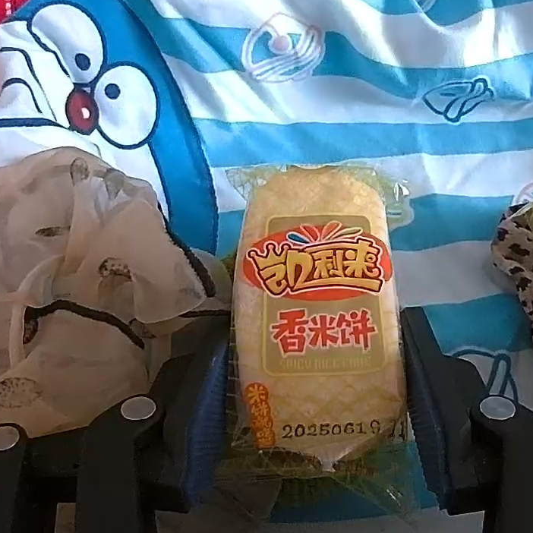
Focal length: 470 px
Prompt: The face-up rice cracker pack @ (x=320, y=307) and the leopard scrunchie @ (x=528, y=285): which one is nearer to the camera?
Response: the face-up rice cracker pack

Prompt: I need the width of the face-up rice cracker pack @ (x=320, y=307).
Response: 1.5 inches

